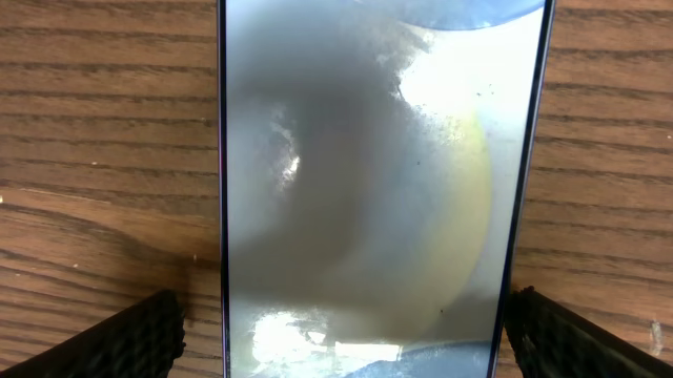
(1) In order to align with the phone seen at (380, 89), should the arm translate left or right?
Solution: Right.
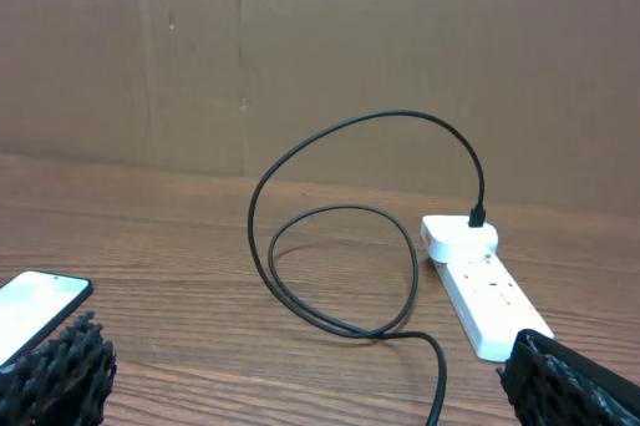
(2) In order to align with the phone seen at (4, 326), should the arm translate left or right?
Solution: Left.
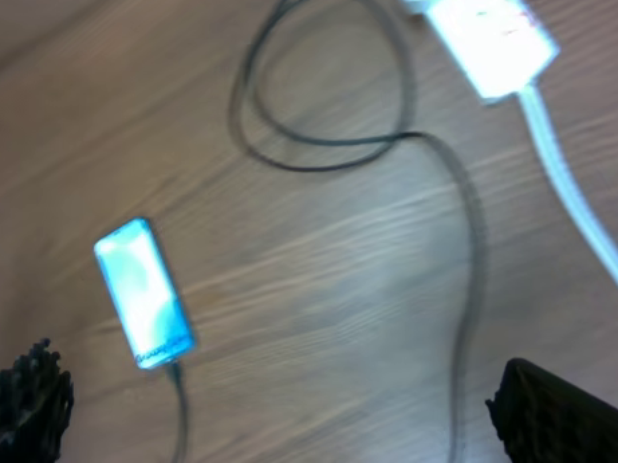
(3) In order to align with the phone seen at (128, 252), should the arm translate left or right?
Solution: Left.
